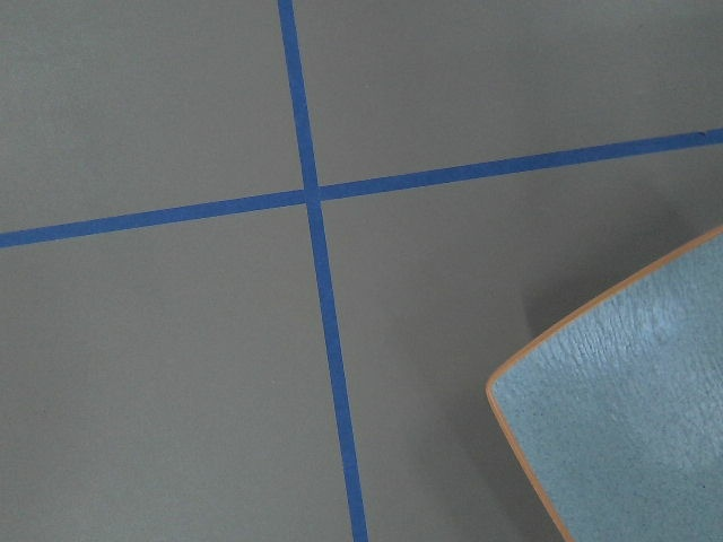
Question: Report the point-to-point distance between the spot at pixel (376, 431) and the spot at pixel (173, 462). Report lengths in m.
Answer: Roughly 0.142 meters

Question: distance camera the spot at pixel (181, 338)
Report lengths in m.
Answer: Roughly 0.362 meters

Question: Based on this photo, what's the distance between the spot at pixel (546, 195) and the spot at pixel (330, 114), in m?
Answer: Roughly 0.157 meters

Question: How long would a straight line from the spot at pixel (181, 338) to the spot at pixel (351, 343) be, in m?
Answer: Roughly 0.118 meters

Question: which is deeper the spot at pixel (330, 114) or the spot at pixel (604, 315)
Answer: The spot at pixel (330, 114)

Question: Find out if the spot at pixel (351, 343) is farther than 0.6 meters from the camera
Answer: No

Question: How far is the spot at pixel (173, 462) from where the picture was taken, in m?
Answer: Roughly 0.363 meters

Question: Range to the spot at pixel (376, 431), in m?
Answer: Roughly 0.359 meters

